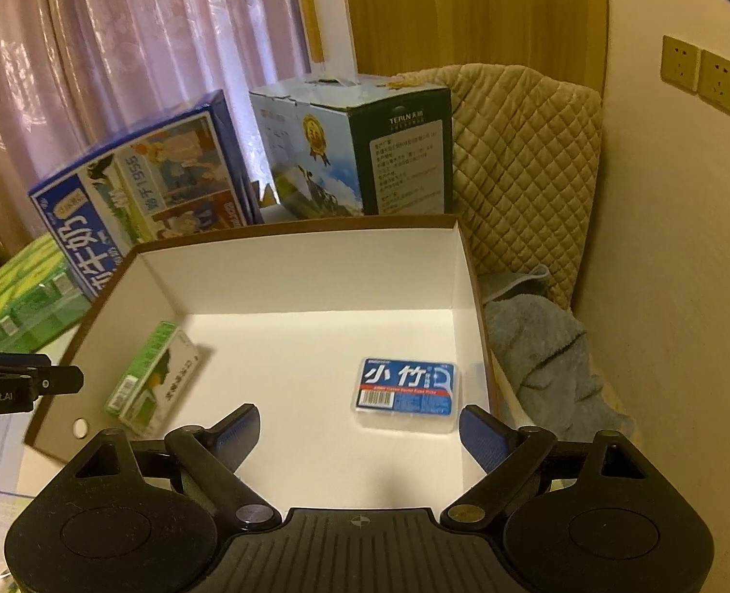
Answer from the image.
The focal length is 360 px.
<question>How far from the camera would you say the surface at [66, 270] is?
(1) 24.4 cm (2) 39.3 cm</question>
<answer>2</answer>
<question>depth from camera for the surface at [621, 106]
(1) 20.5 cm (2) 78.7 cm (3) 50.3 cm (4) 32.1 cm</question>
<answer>3</answer>
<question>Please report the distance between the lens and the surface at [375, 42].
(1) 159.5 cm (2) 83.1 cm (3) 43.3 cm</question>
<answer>3</answer>
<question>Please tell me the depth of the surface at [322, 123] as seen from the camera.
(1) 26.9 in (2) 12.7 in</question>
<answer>2</answer>
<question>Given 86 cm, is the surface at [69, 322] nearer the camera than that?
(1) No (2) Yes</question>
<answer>2</answer>
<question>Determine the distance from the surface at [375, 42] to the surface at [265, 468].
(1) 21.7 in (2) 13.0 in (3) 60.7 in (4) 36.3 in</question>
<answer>1</answer>
